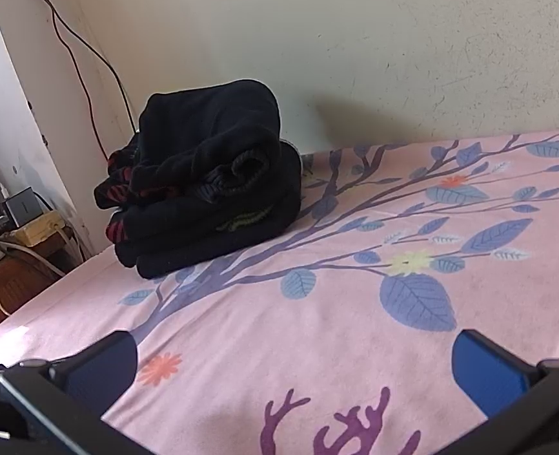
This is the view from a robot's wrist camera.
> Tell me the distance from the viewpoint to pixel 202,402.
It's 24.1 centimetres away.
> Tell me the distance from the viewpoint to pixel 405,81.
It's 41.6 centimetres away.
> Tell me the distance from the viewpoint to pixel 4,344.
It's 44.2 centimetres away.
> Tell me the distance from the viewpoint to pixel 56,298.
It's 50.3 centimetres away.
